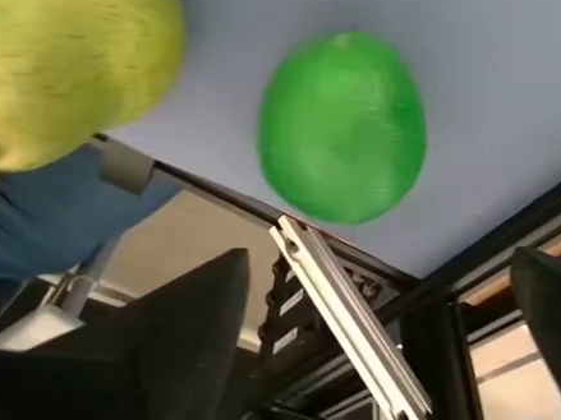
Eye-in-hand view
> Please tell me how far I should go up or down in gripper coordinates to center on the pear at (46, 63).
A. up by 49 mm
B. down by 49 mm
A. up by 49 mm
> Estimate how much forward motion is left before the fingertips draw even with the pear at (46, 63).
26 mm.
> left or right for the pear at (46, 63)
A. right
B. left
B. left
